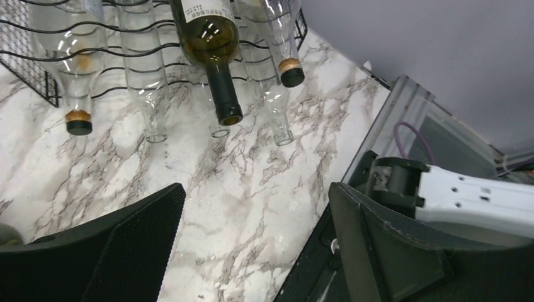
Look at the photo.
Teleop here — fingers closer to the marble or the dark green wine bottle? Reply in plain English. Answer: That's the dark green wine bottle.
